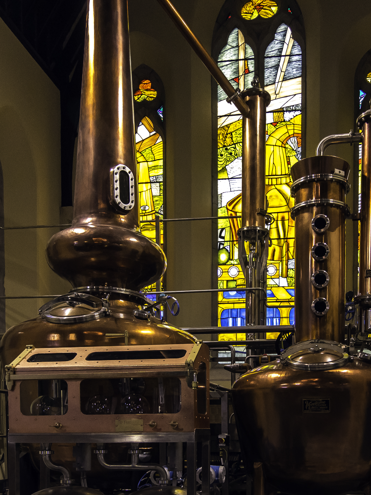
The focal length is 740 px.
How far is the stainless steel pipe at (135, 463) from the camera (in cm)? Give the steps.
Endpoints: (96, 450), (167, 471)
Physical size ~ 36.3 cm
Apparent size = sqrt((167 - 96)**2 + (471 - 450)**2) = 74 px
Distance = focal length * physical size / apparent size = 740 * 36.3 / 74 = 363.0 cm
